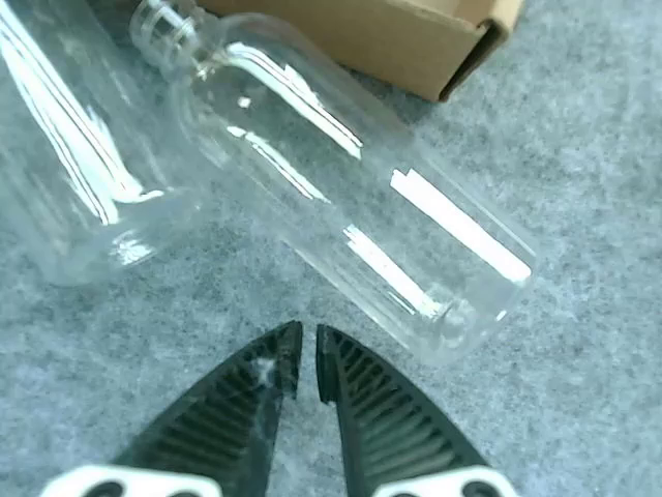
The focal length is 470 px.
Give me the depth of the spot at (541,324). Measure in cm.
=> 14 centimeters, roughly.
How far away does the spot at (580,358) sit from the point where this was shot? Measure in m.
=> About 0.14 meters.
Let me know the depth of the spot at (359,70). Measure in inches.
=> Its depth is about 6 inches.
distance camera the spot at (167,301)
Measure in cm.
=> It's about 13 centimeters away.
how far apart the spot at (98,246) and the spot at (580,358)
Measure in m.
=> Roughly 0.14 meters in a straight line.
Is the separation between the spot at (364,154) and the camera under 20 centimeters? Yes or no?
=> yes
